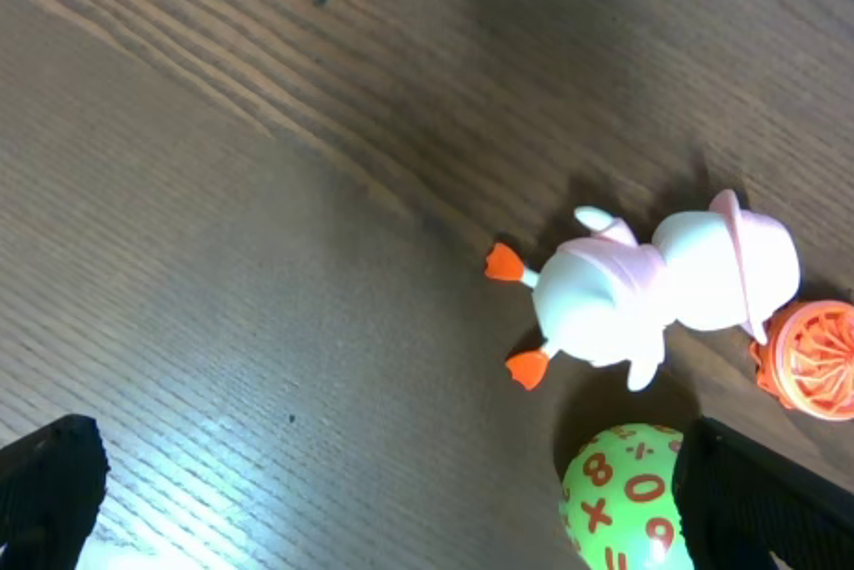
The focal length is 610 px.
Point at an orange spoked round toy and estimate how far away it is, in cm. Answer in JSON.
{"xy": [823, 359], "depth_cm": 26.0}
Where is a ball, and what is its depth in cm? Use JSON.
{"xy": [621, 513], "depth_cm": 21.7}
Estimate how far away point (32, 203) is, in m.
0.265
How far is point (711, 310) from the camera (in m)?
0.246
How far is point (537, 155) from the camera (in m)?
0.285
